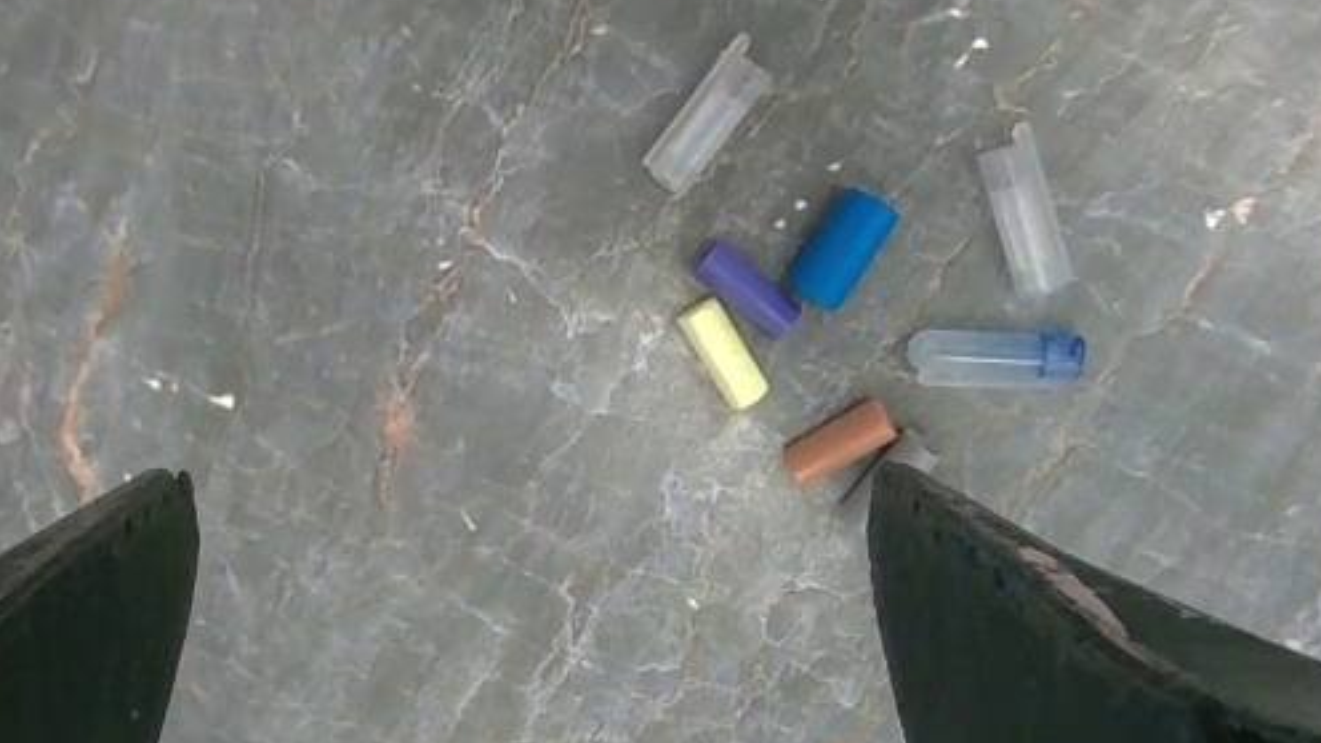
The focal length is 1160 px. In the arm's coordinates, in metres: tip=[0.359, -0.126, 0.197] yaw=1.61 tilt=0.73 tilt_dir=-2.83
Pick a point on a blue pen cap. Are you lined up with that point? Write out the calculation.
Blue pen cap: at (842, 248)
Going straight down, the gripper lands at: (684, 293)
Gap right in the picture ~ 0.043 m
Gap up in the picture ~ 0.014 m
Picture right, in the arm's axes = (cos(yaw), sin(yaw)) = (cos(1.61), sin(1.61)) = (-0.039, 0.999)
Picture up, in the arm's axes = (-sin(yaw), cos(yaw)) = (-0.999, -0.039)
Move = gap right * picture right + gap up * picture up = 0.043 * (-0.039, 0.999) + 0.014 * (-0.999, -0.039) = (-0.016, 0.042) m
Goal = tip + move = (0.359, -0.126) + (-0.016, 0.042) = (0.343, -0.084) m
Distance to move = sqrt((-0.016)**2 + 0.042**2) = 0.045 m
Lined up (within 0.02 m)? 0.045 >= 0.02, so no
